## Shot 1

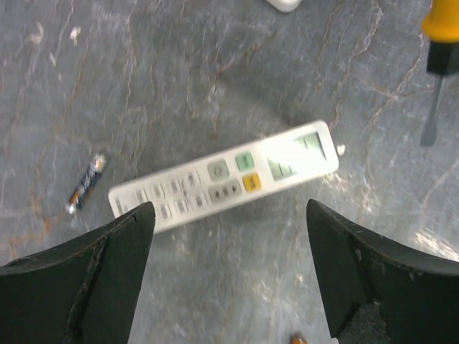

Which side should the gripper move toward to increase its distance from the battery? right
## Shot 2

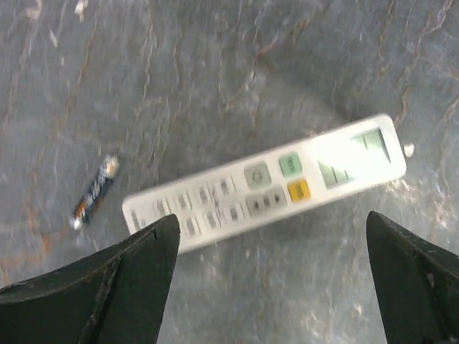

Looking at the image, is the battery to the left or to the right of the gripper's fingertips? left
